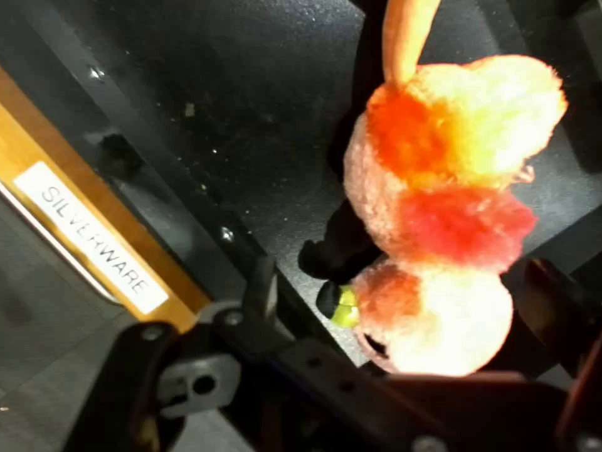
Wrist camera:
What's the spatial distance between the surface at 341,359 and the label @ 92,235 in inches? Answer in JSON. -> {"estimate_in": 5.0}
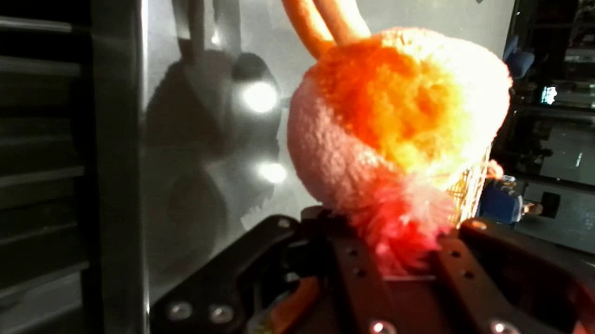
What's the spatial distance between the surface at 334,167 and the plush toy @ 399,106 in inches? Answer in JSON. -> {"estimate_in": 1.1}
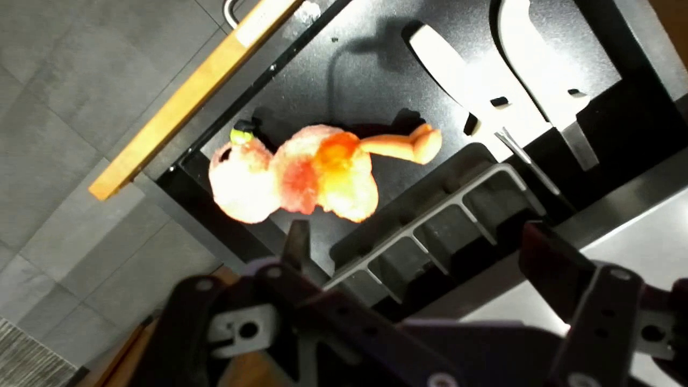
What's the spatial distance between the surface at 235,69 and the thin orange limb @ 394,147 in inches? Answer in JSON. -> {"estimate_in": 6.6}
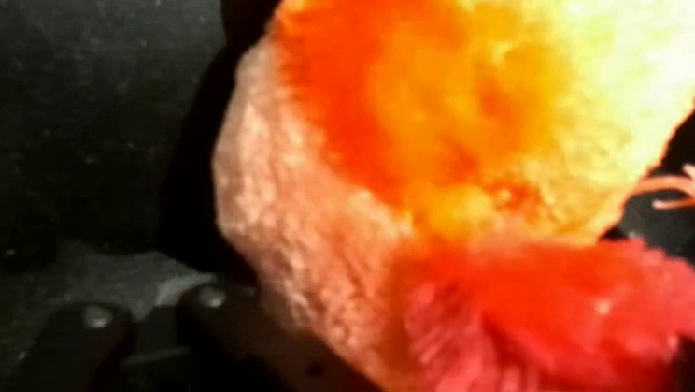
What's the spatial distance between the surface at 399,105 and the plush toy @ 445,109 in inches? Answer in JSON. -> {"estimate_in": 0.3}
